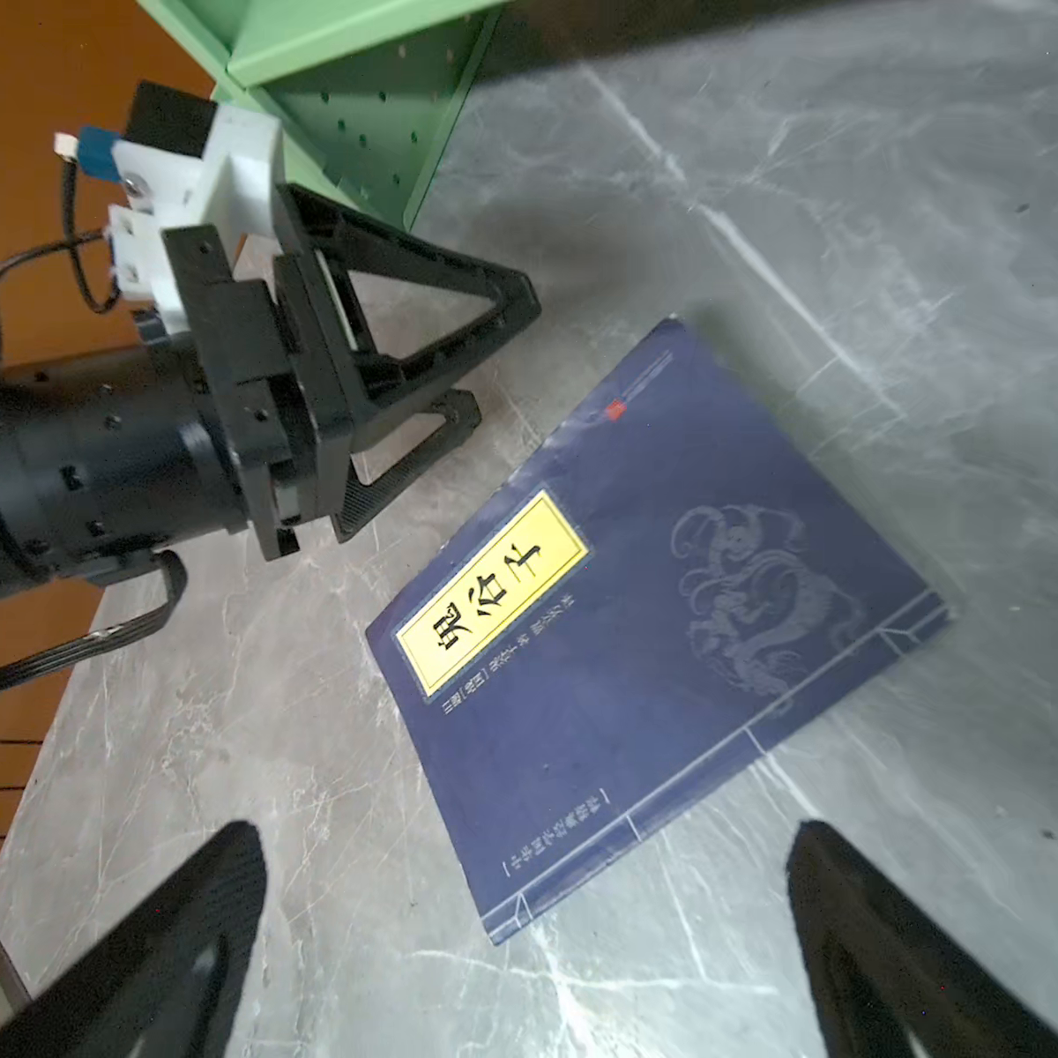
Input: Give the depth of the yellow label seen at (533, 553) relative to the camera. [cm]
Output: 24.4 centimeters
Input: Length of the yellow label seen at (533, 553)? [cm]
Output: 9.1 centimeters
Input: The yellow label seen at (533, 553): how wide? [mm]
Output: 32 millimeters
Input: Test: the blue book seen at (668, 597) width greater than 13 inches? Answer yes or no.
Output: No
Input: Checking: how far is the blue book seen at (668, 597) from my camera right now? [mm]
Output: 214 millimeters
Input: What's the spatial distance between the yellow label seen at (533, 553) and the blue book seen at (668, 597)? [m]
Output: 0.058 meters
